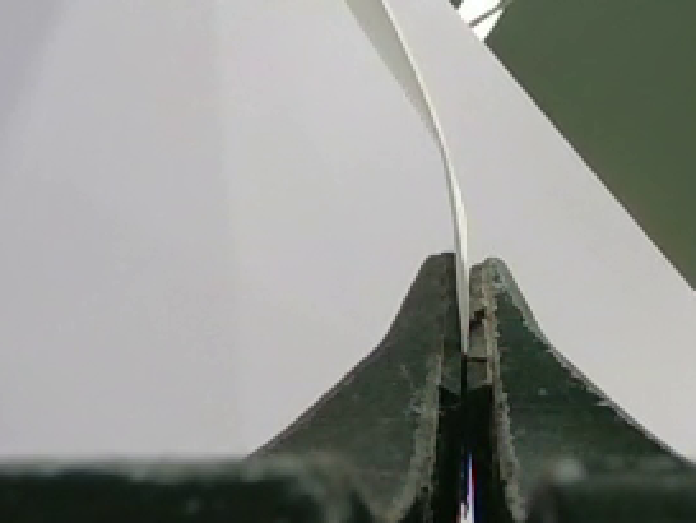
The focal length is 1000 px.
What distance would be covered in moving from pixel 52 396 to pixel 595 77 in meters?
0.654

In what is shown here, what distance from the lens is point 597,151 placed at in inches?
41.52

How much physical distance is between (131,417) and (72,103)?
25.2 centimetres

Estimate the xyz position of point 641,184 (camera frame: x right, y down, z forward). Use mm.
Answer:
(319, -82, 1055)

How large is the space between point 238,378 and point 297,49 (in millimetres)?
287

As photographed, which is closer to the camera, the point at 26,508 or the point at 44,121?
the point at 26,508

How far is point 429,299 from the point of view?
0.124 metres

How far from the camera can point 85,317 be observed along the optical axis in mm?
774

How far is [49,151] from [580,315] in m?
0.450

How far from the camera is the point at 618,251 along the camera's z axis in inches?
34.40

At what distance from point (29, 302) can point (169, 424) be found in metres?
0.136

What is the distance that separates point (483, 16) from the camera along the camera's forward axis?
1073 mm

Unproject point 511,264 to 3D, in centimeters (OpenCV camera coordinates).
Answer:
(14.0, 0.2, 84.9)

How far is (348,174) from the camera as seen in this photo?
0.845 metres

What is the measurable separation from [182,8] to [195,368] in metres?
0.307

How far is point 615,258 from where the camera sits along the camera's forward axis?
0.872 m

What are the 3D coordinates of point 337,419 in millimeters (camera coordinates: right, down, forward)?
(-1, 14, 89)

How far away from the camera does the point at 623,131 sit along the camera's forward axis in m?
1.068

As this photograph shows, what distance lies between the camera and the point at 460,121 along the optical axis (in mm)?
881
